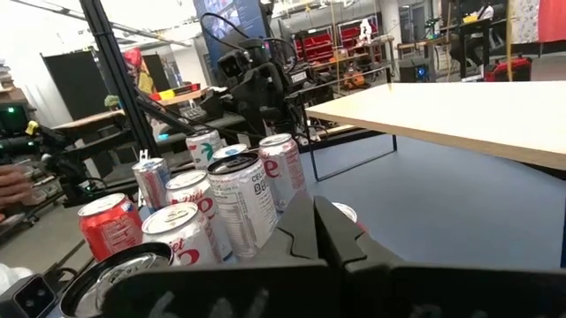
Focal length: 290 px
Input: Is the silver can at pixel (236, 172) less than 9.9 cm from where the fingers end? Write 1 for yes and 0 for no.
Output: 0
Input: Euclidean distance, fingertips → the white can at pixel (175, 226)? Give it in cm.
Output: Distance is 19.7 cm.
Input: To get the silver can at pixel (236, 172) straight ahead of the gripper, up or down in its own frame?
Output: In the gripper's own frame, the vertical direction toward the silver can at pixel (236, 172) is down.
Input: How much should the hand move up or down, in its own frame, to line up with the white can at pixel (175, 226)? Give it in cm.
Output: For the arm to point straight at the white can at pixel (175, 226), its up/down shift in the gripper frame is 9.4 cm down.
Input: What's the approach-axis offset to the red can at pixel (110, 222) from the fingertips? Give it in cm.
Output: The red can at pixel (110, 222) is 20.3 cm ahead.
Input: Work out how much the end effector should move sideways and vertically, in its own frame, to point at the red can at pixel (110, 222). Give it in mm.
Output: Aligning the claw with the red can at pixel (110, 222) in the tool frame takes 227 mm left and 137 mm down.
